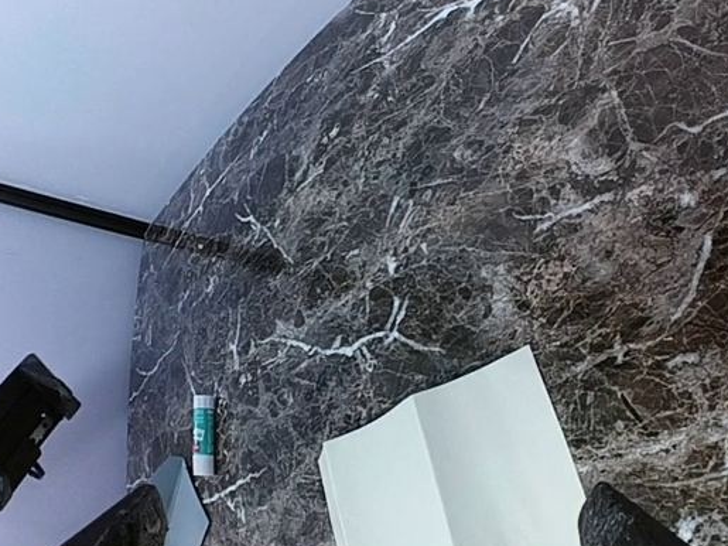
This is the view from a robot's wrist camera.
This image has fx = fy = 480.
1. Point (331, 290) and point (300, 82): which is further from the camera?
point (300, 82)
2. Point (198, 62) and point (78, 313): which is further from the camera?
point (78, 313)
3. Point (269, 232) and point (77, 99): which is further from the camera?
point (77, 99)
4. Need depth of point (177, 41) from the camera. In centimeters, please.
54.8
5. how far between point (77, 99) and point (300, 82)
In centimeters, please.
38.3
